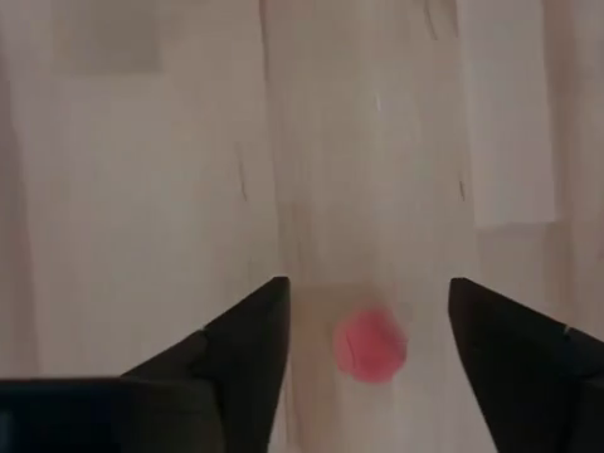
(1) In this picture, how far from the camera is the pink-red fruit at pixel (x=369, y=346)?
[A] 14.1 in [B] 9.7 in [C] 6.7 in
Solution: [C]
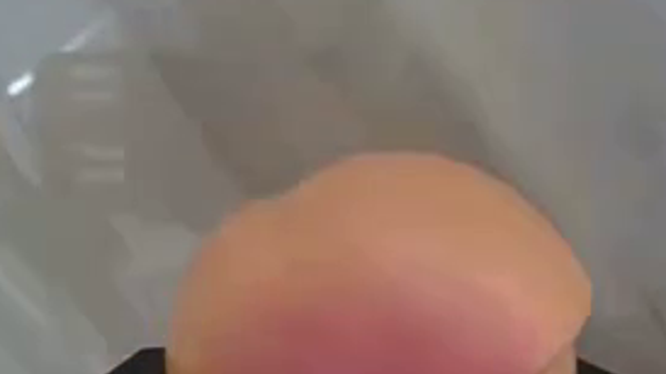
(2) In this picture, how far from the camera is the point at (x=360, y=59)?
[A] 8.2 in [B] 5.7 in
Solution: [B]
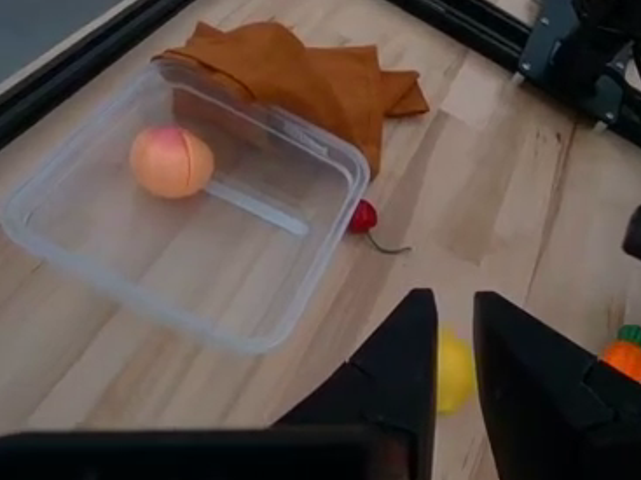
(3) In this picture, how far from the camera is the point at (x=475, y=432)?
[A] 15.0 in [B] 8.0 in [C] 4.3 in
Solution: [A]
